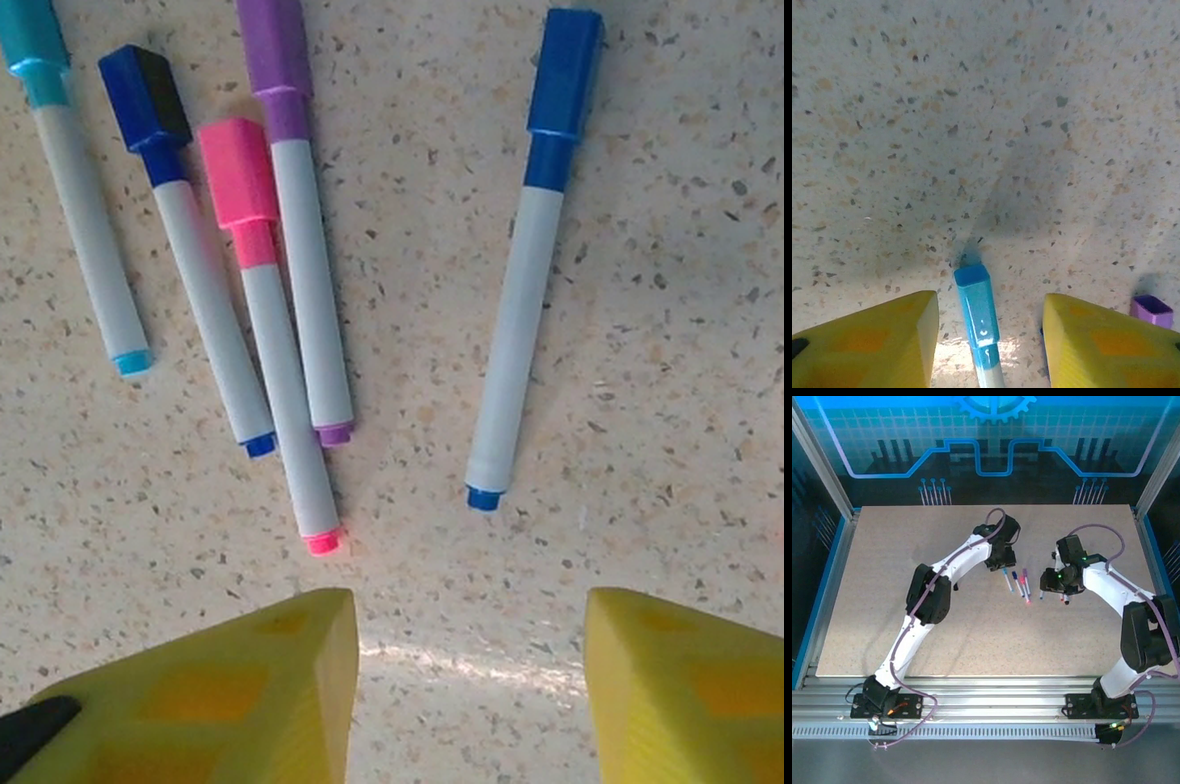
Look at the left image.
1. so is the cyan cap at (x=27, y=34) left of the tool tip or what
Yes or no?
yes
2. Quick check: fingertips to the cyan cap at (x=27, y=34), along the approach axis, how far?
approximately 4.9 in
